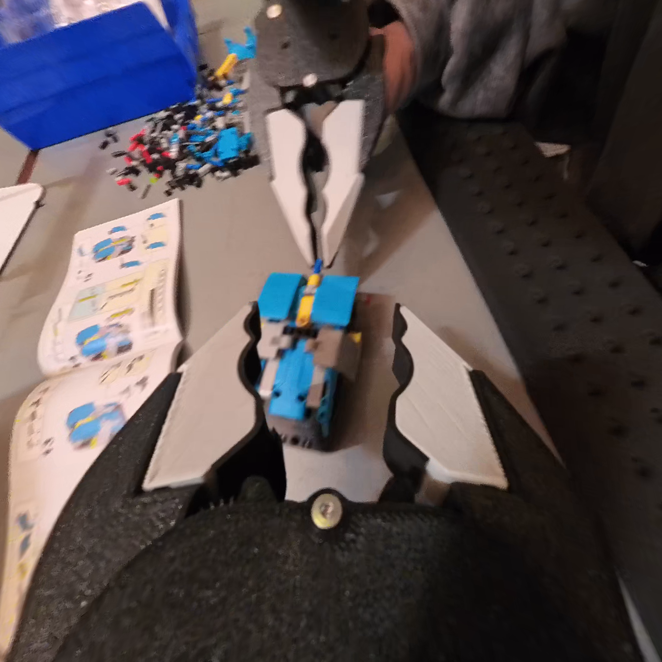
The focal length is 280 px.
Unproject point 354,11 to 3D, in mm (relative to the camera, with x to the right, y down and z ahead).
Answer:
(13, -181, 157)

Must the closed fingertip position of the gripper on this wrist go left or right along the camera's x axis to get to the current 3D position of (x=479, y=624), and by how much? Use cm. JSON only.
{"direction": "right", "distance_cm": 2.1}

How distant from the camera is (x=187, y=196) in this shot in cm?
32.5

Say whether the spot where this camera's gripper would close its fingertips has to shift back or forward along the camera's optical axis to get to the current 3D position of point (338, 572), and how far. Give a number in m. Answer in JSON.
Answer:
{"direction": "back", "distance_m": 0.109}

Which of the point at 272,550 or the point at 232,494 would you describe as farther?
the point at 232,494

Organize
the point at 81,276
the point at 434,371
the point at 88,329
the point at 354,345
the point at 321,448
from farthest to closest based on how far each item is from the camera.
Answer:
1. the point at 81,276
2. the point at 88,329
3. the point at 354,345
4. the point at 321,448
5. the point at 434,371

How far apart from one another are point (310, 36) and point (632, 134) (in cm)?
20.9

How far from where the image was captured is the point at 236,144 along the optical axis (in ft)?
1.10

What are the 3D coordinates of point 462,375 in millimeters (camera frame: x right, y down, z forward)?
(42, 14, 88)

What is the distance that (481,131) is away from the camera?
0.26 metres

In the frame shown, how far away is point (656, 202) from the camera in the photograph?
17.3 centimetres

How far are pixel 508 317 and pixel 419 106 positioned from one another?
0.25 meters

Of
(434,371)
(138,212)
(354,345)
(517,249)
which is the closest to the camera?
(434,371)

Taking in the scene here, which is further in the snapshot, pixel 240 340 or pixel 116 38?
pixel 116 38

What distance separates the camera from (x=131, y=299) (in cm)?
25.7

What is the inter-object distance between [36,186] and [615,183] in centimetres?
63.0

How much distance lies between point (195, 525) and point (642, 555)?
213 mm

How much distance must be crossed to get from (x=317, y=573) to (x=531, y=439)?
5.9 centimetres

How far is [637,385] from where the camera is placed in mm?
162

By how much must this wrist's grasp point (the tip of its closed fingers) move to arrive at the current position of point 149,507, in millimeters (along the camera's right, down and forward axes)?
(-36, 50, -97)

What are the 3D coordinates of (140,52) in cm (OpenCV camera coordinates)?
(-23.7, -34.6, 34.5)

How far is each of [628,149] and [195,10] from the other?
769mm

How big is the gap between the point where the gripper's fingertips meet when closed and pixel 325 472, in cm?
11.6

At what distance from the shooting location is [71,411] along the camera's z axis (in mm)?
214

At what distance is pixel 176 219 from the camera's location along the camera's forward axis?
0.31 metres

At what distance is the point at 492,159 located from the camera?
24.9 centimetres

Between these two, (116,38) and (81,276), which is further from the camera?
(116,38)
